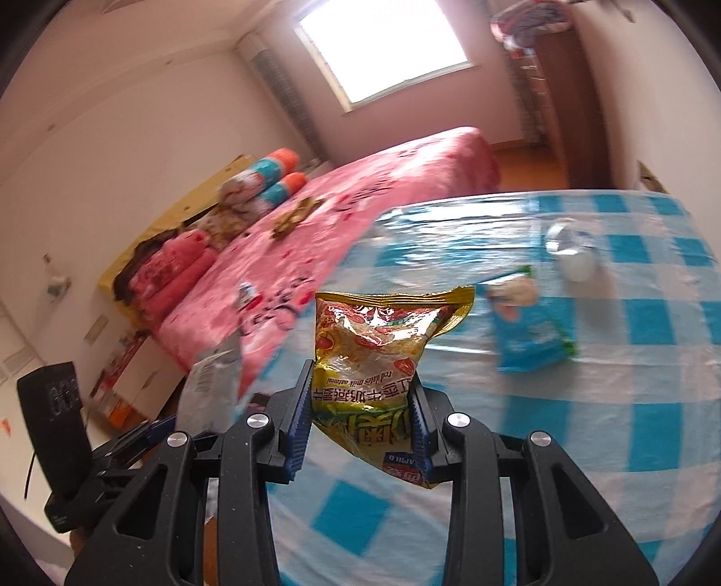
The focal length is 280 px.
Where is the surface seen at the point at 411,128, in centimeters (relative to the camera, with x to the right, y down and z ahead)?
(48.5, -169.5, 237.6)

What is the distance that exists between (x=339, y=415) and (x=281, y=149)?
2520 millimetres

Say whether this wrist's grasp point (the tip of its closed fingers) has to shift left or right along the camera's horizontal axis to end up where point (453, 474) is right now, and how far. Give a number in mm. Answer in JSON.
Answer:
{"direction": "right", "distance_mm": 23}

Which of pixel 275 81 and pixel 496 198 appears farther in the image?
pixel 275 81

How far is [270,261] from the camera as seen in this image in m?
1.070

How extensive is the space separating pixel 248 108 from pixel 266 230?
207.5 centimetres

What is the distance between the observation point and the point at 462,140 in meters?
1.185

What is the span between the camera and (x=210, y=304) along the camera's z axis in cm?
111.7

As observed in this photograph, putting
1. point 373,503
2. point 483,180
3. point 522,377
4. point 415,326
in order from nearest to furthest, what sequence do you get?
1. point 415,326
2. point 373,503
3. point 522,377
4. point 483,180

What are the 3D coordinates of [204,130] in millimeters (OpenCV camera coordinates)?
(-1588, -1680, 2076)

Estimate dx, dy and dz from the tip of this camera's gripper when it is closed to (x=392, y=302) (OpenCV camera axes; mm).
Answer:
(13, -35, 1)

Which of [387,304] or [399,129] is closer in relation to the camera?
[387,304]

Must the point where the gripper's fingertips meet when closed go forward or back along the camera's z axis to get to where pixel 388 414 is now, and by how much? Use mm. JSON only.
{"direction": "back", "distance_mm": 38}

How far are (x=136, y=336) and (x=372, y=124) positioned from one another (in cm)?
293.2

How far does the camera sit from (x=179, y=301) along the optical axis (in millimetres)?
1510

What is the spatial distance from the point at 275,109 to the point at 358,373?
3593mm

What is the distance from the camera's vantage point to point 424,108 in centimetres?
216.5

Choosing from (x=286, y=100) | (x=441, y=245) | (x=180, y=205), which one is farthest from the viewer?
(x=286, y=100)

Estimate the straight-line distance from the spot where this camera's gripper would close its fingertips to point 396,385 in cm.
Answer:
3.5

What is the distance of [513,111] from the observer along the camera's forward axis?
177.1 cm

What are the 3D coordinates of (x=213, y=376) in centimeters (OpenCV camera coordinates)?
(-10.2, 5.3, 16.5)

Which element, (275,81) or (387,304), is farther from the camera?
(275,81)

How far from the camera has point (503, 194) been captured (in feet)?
1.333

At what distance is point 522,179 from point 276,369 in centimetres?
194.5

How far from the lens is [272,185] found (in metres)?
2.028

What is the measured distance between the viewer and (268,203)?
197.1cm

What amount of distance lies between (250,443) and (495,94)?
9.054 ft
